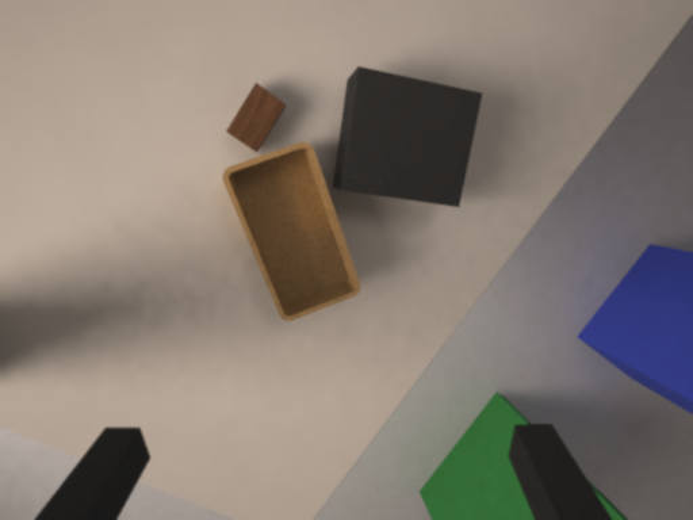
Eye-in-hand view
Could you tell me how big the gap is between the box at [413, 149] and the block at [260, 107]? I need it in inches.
2
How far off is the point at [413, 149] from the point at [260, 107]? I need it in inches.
6
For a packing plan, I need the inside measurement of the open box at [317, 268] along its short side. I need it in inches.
3
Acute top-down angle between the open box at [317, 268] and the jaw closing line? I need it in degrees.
73
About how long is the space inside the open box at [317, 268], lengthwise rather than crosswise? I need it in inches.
6
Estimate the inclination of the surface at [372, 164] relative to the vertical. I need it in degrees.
90
